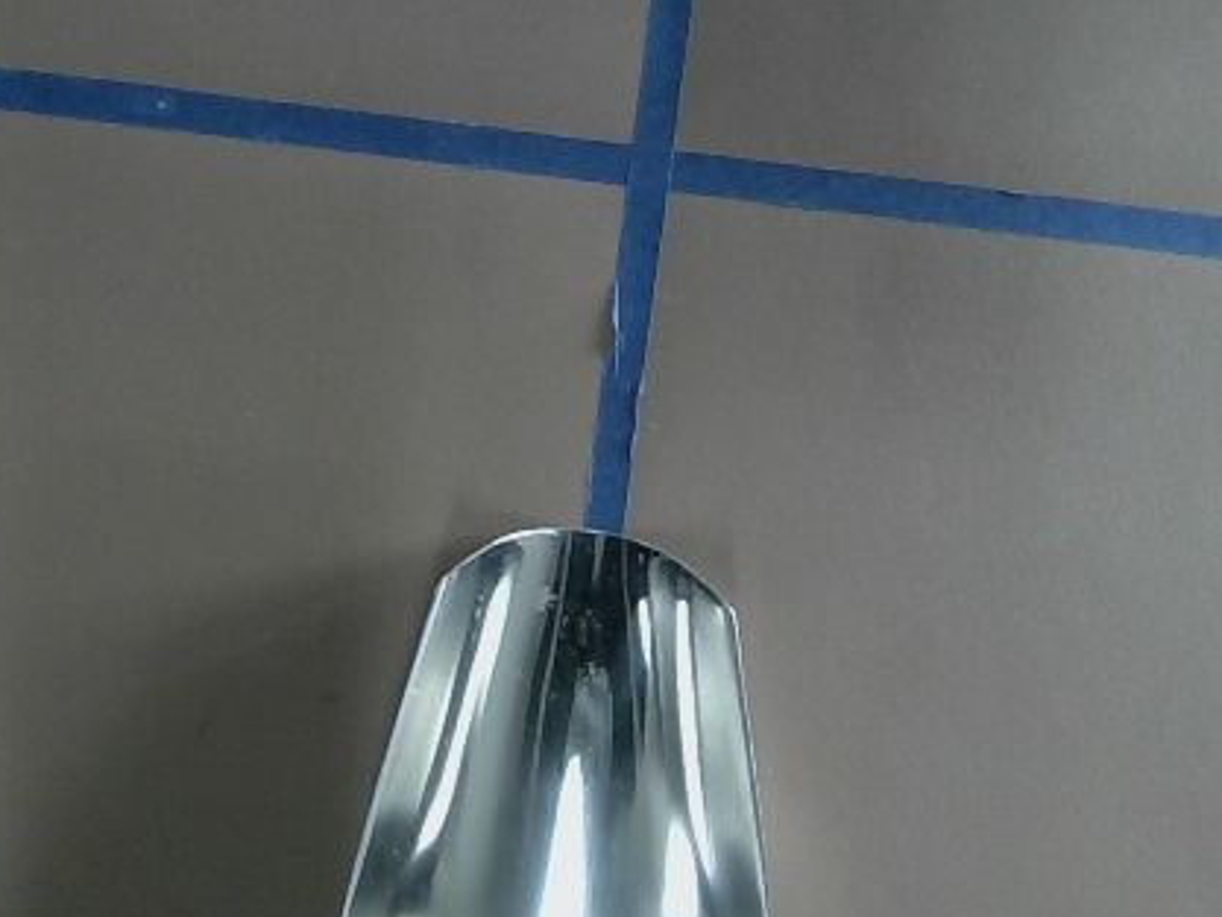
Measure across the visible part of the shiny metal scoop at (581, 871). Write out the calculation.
True size ~ 9.5 cm
Edges: (353, 871), (763, 871)
Apparent size = 763 - 353 = 410 px
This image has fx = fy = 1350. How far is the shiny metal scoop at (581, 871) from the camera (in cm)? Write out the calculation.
Distance = focal length * true size / apparent size = 1350 * 9.5 / 410 = 31.3 cm
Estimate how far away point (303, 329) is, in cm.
33.1
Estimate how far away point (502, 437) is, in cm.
33.3
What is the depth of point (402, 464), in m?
0.334
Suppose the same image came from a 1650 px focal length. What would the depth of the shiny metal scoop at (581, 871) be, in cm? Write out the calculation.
Distance = focal length * true size / apparent size = 1650 * 9.5 / 410 = 38.2 cm
